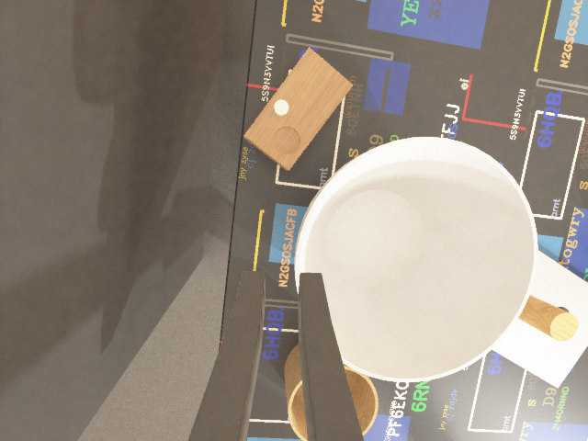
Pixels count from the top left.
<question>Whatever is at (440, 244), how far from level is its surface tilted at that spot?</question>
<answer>Approximately 56 deg</answer>
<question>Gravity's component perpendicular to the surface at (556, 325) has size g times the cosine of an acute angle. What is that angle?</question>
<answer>Approximately 1 deg</answer>
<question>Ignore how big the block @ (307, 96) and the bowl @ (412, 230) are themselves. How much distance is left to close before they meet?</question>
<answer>Approximately 4 centimeters</answer>
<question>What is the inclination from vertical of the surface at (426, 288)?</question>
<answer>Approximately 32 deg</answer>
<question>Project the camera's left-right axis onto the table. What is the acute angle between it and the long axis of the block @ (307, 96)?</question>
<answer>Approximately 53 deg</answer>
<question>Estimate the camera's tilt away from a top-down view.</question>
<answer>Approximately 10 deg</answer>
